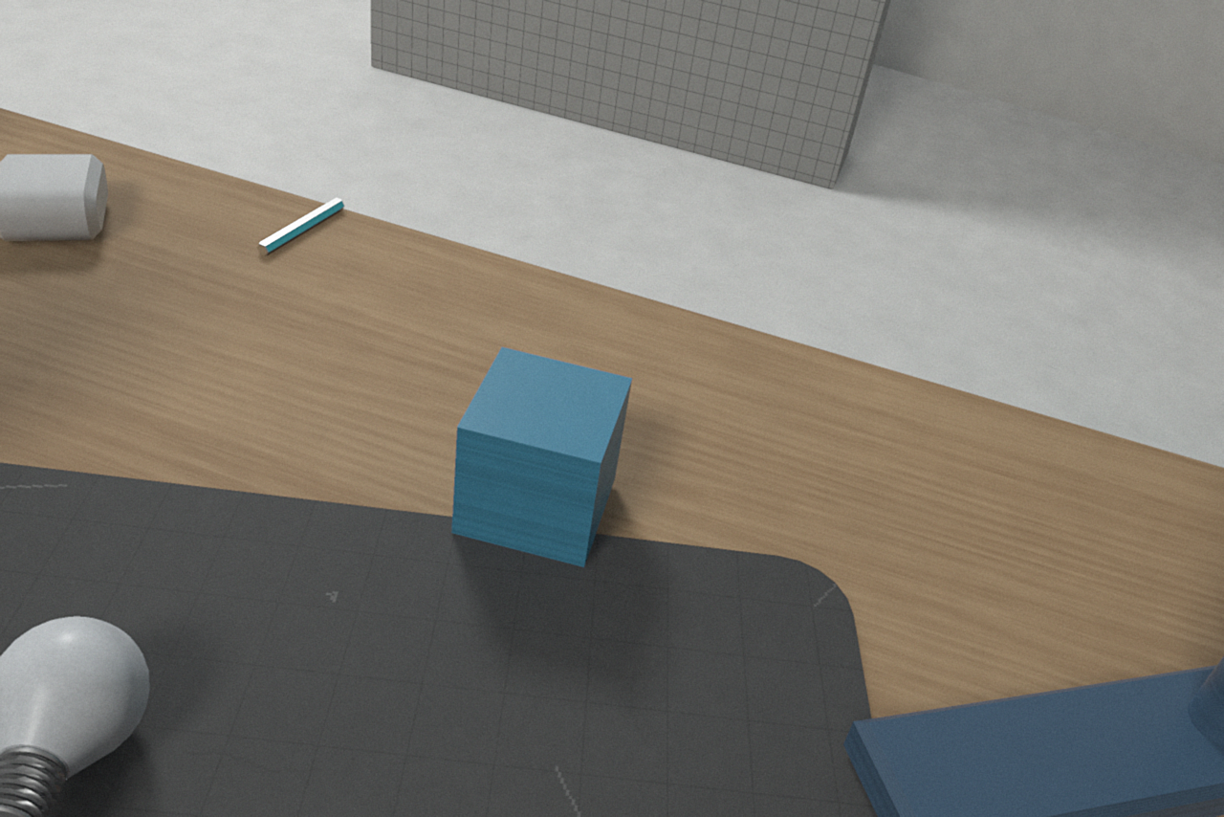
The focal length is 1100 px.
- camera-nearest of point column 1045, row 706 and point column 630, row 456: Point column 1045, row 706.
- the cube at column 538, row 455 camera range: 0.25 meters.
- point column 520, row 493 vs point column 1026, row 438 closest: Point column 520, row 493.
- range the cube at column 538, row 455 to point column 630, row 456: 0.06 meters.
